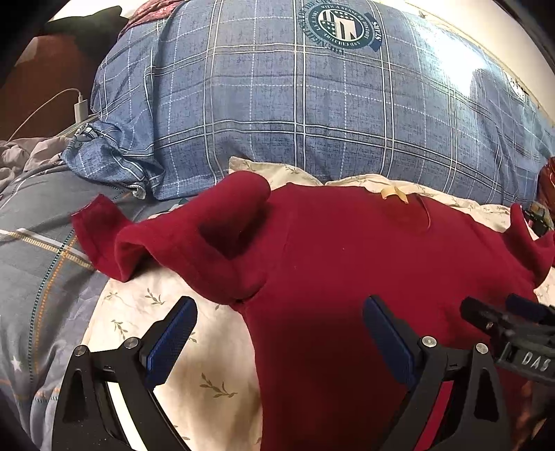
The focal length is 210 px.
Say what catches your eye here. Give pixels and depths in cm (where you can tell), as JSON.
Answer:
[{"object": "big blue plaid pillow", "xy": [312, 121], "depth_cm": 29.7}, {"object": "grey patterned bedsheet", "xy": [34, 260]}]

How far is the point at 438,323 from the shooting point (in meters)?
0.13

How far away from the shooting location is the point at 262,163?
1.051 feet

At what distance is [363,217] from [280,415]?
0.698ft

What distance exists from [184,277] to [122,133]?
1.163 ft

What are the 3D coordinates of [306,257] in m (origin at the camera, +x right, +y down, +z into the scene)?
(0.023, 0.018, 0.182)

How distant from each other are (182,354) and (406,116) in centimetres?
44.0

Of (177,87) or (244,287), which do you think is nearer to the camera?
(244,287)

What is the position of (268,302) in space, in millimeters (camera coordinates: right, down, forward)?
(-8, 47, 148)

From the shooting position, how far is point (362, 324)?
0.440 ft

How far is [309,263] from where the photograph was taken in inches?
6.96

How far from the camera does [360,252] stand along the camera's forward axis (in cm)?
18.9

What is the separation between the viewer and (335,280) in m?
0.16

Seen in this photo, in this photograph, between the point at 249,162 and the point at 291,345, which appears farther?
the point at 249,162

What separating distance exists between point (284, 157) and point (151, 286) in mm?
264

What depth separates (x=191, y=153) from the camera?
321 millimetres

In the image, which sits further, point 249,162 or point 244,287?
point 249,162

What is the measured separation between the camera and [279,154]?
0.32 m
